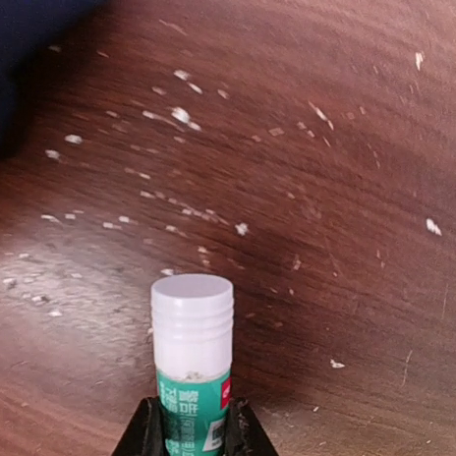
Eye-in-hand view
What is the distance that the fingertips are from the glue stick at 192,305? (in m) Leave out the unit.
0.044
